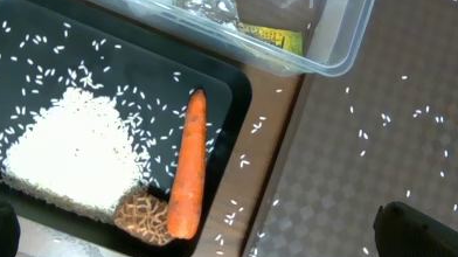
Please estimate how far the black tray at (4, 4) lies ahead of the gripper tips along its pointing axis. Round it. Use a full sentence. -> Along where the gripper points, the separation between its tips and the black tray at (4, 4) is 0.29 metres.
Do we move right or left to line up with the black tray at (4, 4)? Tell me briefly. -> The black tray at (4, 4) lies to the gripper's left.
